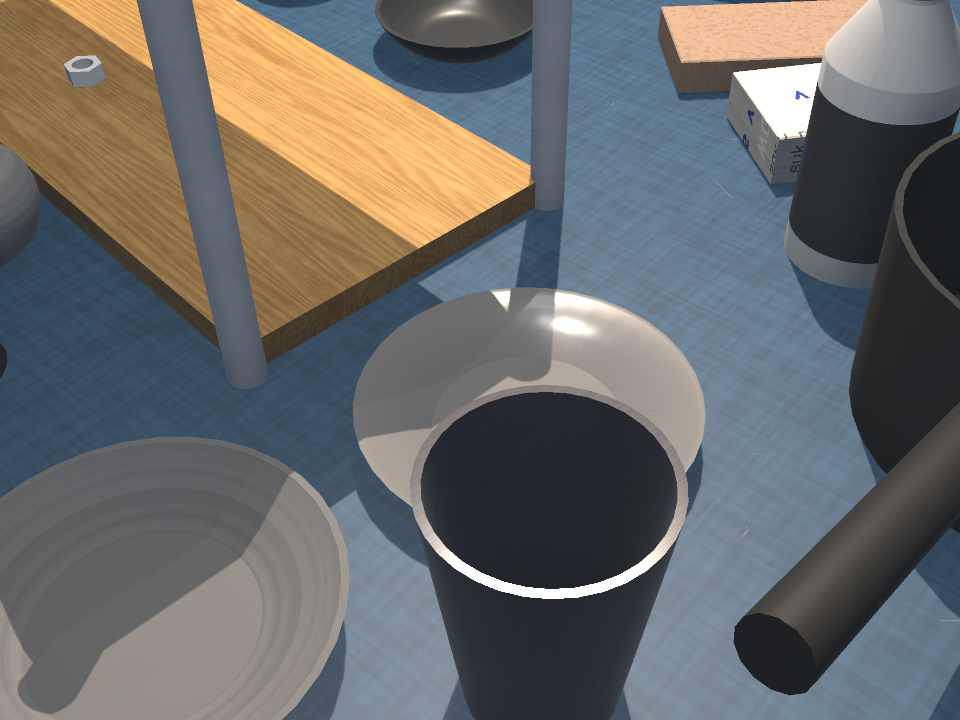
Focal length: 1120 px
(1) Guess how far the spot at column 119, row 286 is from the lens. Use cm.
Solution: 54.7 cm
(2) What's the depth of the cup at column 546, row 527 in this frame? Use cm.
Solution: 37.6 cm
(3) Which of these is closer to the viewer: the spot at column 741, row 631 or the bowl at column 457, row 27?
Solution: The spot at column 741, row 631
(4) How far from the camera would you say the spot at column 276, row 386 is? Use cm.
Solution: 49.4 cm
